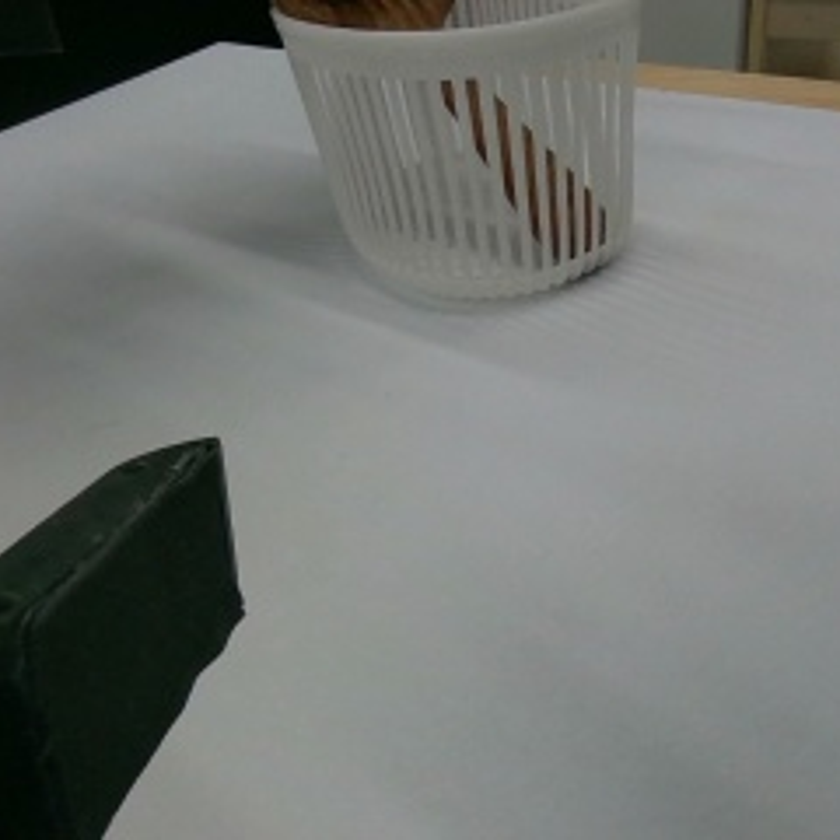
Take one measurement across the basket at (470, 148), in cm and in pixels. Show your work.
Physical span ≈ 11.0 cm
Edge pixels: (320, 150), (631, 150)
Span in the image = 631 - 320 = 311 px
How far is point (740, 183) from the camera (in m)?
0.326
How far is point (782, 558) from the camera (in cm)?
18.2
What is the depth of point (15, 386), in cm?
27.9
